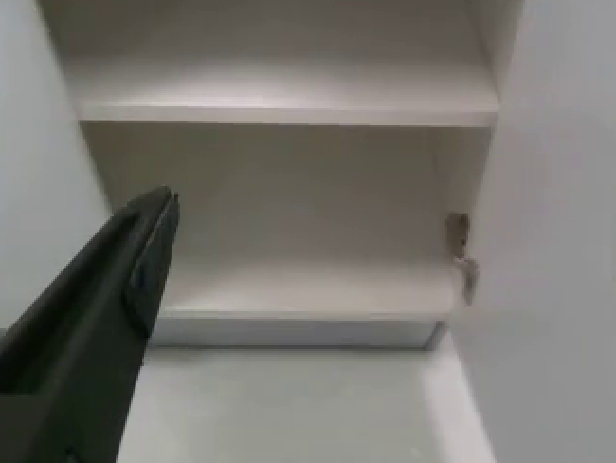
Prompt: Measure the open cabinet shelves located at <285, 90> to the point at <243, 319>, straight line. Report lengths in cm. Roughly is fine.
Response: 35 cm

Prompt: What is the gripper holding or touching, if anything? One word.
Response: Nothing

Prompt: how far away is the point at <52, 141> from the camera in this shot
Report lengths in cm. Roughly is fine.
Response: 55 cm

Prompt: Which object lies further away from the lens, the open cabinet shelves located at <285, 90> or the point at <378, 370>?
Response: The point at <378, 370>

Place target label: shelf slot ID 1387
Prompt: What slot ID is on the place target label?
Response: Slot ID 1387

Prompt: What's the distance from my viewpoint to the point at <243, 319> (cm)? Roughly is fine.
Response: 79 cm

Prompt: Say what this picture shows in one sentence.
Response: An open, empty white cabinet with shelves, seen from a gripper camera with a dark gripper finger at the left.

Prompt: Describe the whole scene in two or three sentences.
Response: A pale cabinet stands open, with door panels on the left and right and empty shelves inside. A metal hinge is visible on the right side, and a light surface lies below the cabinet. A black gripper finger reaches in from the lower left.

